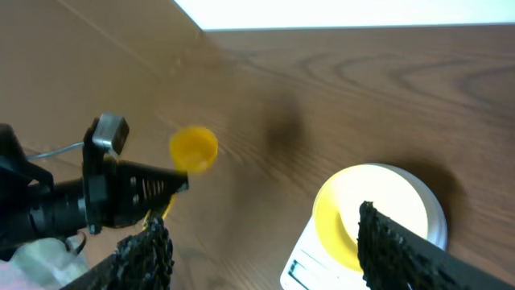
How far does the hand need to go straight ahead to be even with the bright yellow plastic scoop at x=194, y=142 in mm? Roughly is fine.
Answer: 263 millimeters
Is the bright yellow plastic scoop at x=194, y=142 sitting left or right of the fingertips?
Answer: left
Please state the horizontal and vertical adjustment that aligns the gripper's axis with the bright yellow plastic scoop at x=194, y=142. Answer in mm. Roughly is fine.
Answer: 87 millimeters to the left, then 80 millimeters down
